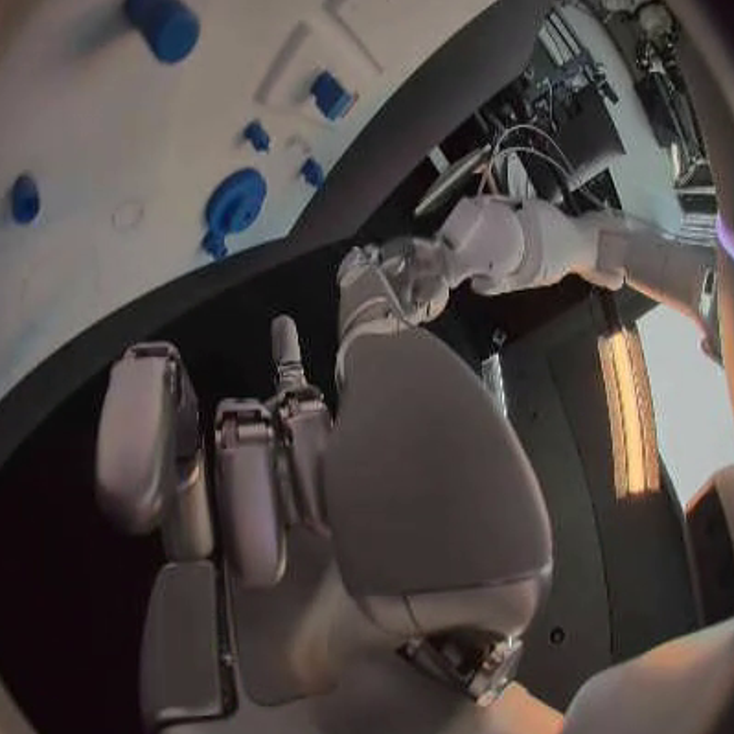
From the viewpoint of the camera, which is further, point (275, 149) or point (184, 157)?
point (275, 149)

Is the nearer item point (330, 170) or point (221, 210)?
point (221, 210)

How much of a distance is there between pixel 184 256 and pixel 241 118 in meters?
0.123

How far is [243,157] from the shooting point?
0.157 m

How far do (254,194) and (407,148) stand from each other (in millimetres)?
356

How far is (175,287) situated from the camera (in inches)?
8.65

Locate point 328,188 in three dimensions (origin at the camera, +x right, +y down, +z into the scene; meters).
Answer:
(-0.056, -0.218, 0.339)

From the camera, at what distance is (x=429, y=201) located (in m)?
1.507

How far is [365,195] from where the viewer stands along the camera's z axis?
1.626 ft

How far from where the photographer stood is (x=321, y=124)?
0.627ft

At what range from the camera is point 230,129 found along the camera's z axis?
4.91 inches

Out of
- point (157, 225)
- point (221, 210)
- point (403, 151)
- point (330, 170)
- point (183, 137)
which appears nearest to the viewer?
point (183, 137)

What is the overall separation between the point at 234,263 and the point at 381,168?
30.6 cm

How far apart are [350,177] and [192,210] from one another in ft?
0.903

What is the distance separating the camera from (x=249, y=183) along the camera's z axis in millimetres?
173

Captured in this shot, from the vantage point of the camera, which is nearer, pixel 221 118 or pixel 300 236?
pixel 221 118

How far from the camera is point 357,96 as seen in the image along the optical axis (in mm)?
184

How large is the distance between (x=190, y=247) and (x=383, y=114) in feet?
0.835

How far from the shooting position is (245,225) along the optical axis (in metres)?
0.208

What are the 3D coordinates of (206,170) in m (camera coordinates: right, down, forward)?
(-0.114, -0.117, 0.136)

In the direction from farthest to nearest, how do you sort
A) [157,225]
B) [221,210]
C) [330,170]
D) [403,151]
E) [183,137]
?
[403,151] > [330,170] > [221,210] > [157,225] > [183,137]

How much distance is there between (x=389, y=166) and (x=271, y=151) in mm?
331

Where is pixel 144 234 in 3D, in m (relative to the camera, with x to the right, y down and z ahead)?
(-0.160, -0.080, 0.126)
